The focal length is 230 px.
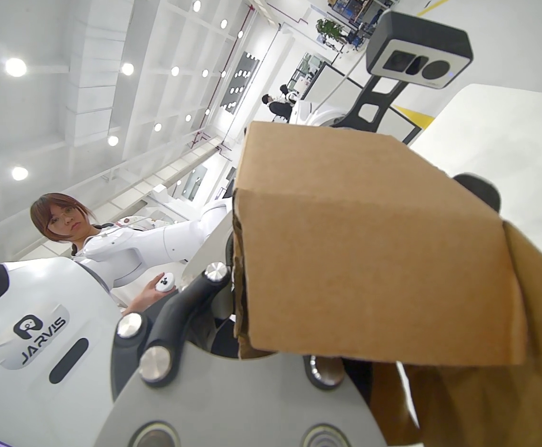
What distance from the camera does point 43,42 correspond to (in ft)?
8.146

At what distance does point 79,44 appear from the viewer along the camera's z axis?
288.8cm

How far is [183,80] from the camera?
512.4 centimetres

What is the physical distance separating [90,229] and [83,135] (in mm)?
4579

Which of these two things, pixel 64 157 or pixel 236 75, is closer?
pixel 64 157

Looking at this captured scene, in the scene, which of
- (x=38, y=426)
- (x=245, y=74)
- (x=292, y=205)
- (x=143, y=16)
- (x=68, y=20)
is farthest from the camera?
(x=245, y=74)

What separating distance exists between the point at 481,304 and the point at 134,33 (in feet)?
18.413

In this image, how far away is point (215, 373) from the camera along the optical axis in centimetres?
5.8

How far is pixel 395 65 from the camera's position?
15.6 cm

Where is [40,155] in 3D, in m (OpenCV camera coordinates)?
(-3.977, -1.144, 3.307)

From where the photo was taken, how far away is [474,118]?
37.5 cm

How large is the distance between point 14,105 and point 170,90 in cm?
309.0

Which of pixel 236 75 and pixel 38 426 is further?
pixel 236 75

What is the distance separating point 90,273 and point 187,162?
21.127 ft

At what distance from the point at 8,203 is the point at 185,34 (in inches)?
187.02

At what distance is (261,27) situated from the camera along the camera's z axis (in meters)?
5.359

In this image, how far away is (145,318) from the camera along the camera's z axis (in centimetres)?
7.1

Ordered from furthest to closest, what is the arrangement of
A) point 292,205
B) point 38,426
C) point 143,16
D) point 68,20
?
point 143,16
point 68,20
point 38,426
point 292,205

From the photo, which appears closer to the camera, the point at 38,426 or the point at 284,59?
the point at 38,426

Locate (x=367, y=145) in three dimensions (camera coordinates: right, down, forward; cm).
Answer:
(4.2, -3.4, 9.7)

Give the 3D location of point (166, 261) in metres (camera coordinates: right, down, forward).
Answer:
(-0.249, 0.089, 0.523)

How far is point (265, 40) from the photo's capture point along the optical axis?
5.438m

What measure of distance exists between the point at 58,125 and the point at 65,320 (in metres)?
5.118
